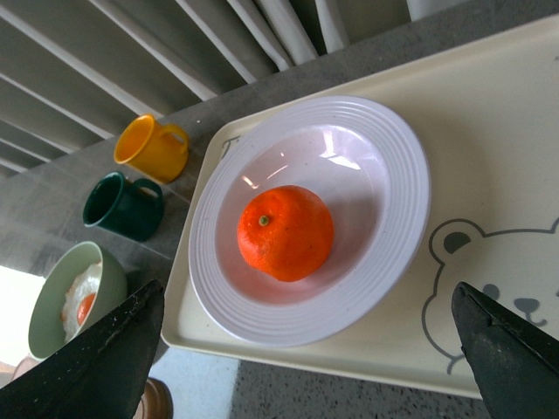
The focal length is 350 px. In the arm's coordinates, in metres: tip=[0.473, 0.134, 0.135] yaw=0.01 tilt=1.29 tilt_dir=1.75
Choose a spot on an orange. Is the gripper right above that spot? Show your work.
Orange: pixel (286, 226)
Where the gripper would land: (425, 405)
Offset right in the image: about -0.052 m
Offset up in the image: about 0.105 m
Image right, in the arm's axes = (cos(yaw), sin(yaw)) = (cos(0.01), sin(0.01)) = (1.000, 0.010)
Image up, in the arm's axes = (-sin(yaw), cos(yaw)) = (-0.010, 1.000)
Move = offset right * image right + offset up * image up = -0.052 * (1.000, 0.010) + 0.105 * (-0.010, 1.000) = (-0.053, 0.104) m
Target = tip + move = (0.473, 0.134) + (-0.053, 0.104) = (0.420, 0.238) m
Distance to move = sqrt((-0.053)^2 + 0.104^2) = 0.117 m
Lined up (within 0.02 m)? 0.117 >= 0.02, so no
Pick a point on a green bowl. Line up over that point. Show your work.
Green bowl: pixel (47, 335)
Where the gripper would land: (425, 405)
Offset right in the image: about -0.380 m
Offset up in the image: about 0.100 m
Image right, in the arm's axes = (cos(yaw), sin(yaw)) = (cos(0.01), sin(0.01)) = (1.000, 0.010)
Image up, in the arm's axes = (-sin(yaw), cos(yaw)) = (-0.010, 1.000)
Move = offset right * image right + offset up * image up = -0.380 * (1.000, 0.010) + 0.100 * (-0.010, 1.000) = (-0.381, 0.096) m
Target = tip + move = (0.473, 0.134) + (-0.381, 0.096) = (0.092, 0.230) m
Distance to move = sqrt((-0.381)^2 + 0.096^2) = 0.393 m
Lined up to begin with (within 0.02 m)? 0.393 >= 0.02, so no
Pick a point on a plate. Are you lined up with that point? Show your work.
Plate: pixel (342, 147)
Where the gripper would land: (425, 405)
Offset right in the image: about -0.010 m
Offset up in the image: about 0.195 m
Image right, in the arm's axes = (cos(yaw), sin(yaw)) = (cos(0.01), sin(0.01)) = (1.000, 0.010)
Image up, in the arm's axes = (-sin(yaw), cos(yaw)) = (-0.010, 1.000)
Move = offset right * image right + offset up * image up = -0.010 * (1.000, 0.010) + 0.195 * (-0.010, 1.000) = (-0.012, 0.195) m
Target = tip + move = (0.473, 0.134) + (-0.012, 0.195) = (0.461, 0.329) m
Distance to move = sqrt((-0.012)^2 + 0.195^2) = 0.195 m
Lined up (within 0.02 m)? 0.195 >= 0.02, so no
